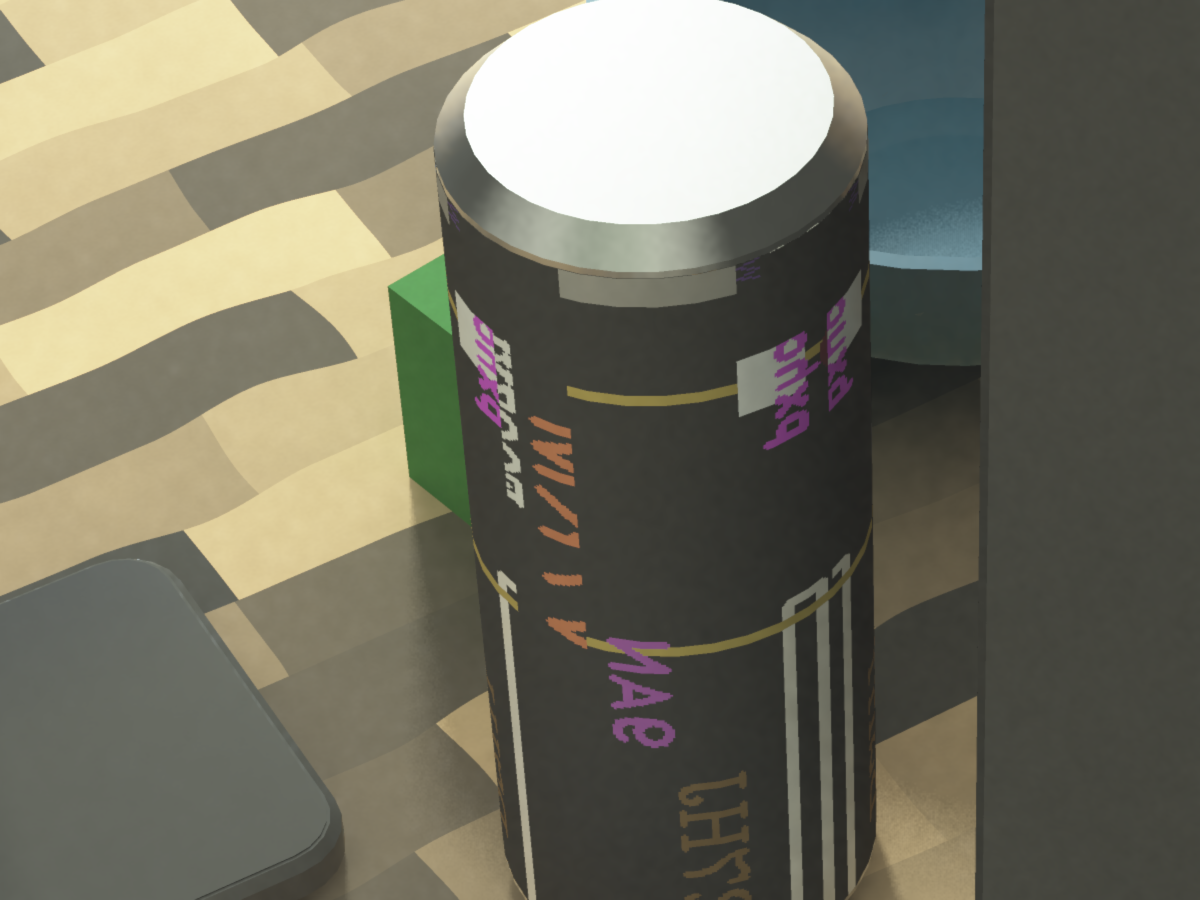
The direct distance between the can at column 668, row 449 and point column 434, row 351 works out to 12.5 centimeters.
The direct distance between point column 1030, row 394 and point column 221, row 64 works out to 36.2 centimeters.
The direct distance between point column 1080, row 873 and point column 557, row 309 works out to 10.1 centimeters.
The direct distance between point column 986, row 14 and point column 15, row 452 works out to 30.8 centimeters.
